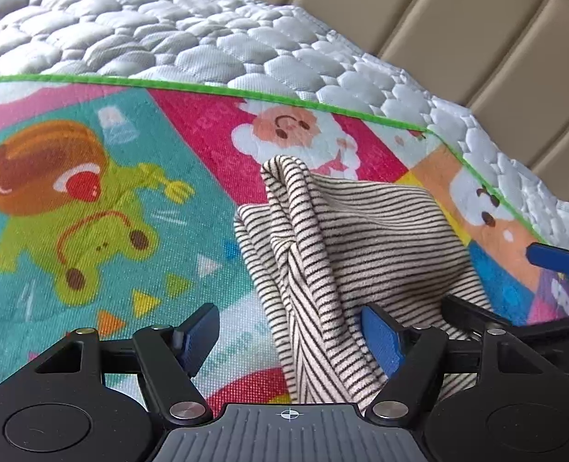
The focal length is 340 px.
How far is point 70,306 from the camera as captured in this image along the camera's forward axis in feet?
0.508

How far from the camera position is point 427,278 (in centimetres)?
18.5

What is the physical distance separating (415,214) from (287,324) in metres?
0.110

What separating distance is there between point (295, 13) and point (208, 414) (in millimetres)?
611

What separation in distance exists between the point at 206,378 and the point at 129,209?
11.4 centimetres

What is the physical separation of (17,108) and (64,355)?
23.7cm

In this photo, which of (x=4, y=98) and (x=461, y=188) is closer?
(x=4, y=98)

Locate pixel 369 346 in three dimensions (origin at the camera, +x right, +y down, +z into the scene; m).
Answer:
(0.035, 0.048, 0.136)

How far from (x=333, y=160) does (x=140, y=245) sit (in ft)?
0.621

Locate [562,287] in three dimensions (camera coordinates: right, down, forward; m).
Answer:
(0.341, 0.071, 0.318)

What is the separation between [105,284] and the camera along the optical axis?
6.72 inches

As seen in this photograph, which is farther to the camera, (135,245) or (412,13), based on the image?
(412,13)

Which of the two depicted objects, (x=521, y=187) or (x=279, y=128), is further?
(x=521, y=187)

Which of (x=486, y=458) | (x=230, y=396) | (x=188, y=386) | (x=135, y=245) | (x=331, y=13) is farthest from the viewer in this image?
(x=331, y=13)

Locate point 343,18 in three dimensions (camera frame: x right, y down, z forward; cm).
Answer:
(10.4, -37.9, 52.6)

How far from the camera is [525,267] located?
0.322 m

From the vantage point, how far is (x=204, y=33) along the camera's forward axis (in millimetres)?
371

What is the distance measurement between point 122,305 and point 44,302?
0.149 ft

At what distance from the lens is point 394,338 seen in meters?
0.110

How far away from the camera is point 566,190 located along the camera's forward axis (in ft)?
1.770

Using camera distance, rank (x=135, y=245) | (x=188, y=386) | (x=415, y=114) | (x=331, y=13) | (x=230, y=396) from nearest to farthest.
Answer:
1. (x=188, y=386)
2. (x=230, y=396)
3. (x=135, y=245)
4. (x=415, y=114)
5. (x=331, y=13)

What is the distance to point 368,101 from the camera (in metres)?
0.429

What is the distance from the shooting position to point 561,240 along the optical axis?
455 millimetres
